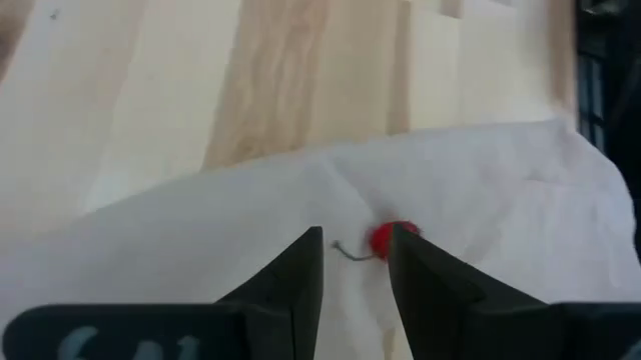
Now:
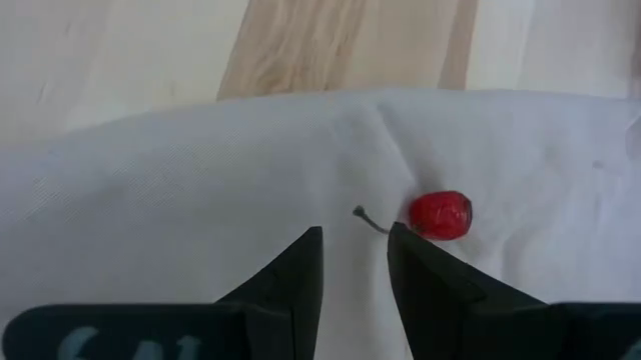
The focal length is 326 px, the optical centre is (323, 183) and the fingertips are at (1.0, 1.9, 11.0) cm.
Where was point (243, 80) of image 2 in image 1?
[222, 152]
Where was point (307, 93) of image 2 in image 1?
[275, 156]
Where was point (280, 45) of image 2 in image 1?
[250, 120]
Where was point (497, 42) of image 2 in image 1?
[431, 87]
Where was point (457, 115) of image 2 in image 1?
[401, 154]
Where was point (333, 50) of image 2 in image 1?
[294, 117]
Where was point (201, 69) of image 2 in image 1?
[188, 148]
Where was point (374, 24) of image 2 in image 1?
[325, 91]
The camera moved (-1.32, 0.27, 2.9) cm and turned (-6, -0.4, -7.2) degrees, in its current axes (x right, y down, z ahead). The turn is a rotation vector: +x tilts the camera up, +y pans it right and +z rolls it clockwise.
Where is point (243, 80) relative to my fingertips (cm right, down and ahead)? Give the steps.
Same point in image 1: (222, 152)
Lens distortion: small
Corrected for the turn = (222, 152) rotated by (6, 0.4, 7.2) degrees = (230, 105)
Shift in y = 105 - 80 = 25 px
Pixels from centre = 105 - 183 = -78 px
Depth = (focal length × move down - pixels from centre × move ahead) / shift = (326 × 0.27 - (-78) × 2.9) / 25 = (88.02 - (-226.2)) / 25 = 314.22 / 25 = 12.6 cm
Right of the camera = (x - centre x) × depth / focal length = (243 - 323) × 12.6 / 326 = -3.1 cm
Down from the camera = (y - centre y) × depth / focal length = (80 - 183) × 12.6 / 326 = -4.0 cm
Offset = (right, down, depth) - fingertips = (-3.1, -4.0, 12.6) - (1.0, 1.9, 11.0) = (-4.1, -5.9, 1.6) cm
If I closed now, would that point be between the fingertips? no
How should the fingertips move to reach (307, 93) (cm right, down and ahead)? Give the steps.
Same point in image 1: (275, 156)
Lens distortion: small
Corrected for the turn = (275, 156) rotated by (6, 0.4, 7.2) degrees = (283, 116)
Shift in x = 283 - 307 = -24 px
Pixels from centre = 283 - 323 = -40 px
Depth = (focal length × move right - pixels from centre × move ahead) / shift = (326 × (-1.32) - (-40) × 2.9) / (-24) = (-430.32 - (-116)) / (-24) = -314.32 / (-24) = 13.1 cm
Right of the camera = (x - centre x) × depth / focal length = (307 - 323) × 13.1 / 326 = -0.6 cm
Down from the camera = (y - centre y) × depth / focal length = (93 - 183) × 13.1 / 326 = -3.6 cm
Offset = (right, down, depth) - fingertips = (-0.6, -3.6, 13.1) - (1.0, 1.9, 11.0) = (-1.6, -5.5, 2.1) cm
If I closed now, would that point be between the fingertips? no
